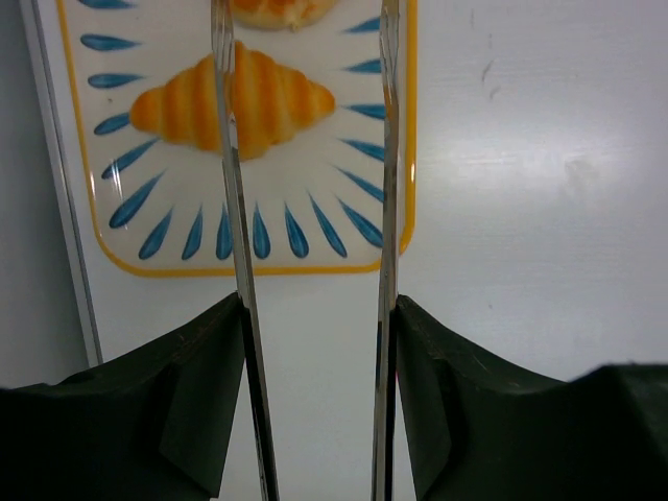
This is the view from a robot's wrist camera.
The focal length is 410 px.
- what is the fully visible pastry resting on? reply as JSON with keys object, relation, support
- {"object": "pastry", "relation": "on", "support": "white plate or tray with blue teardrop marks"}
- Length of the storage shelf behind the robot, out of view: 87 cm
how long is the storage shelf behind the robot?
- 87 cm
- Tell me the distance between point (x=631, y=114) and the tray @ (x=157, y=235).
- roughly 39.9 centimetres
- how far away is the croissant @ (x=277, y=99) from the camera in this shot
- roughly 28.4 centimetres
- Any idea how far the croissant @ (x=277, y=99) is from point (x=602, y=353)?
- roughly 35.4 centimetres
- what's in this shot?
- Two long metal gripper fingers with black mounts reach over a pale surface, where golden croissant-like pastries sit on a patterned, rimmed plate or tray.
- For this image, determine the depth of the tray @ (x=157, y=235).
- roughly 34.8 centimetres
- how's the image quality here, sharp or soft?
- It's a bit soft and grainy, with fairly dim lighting.
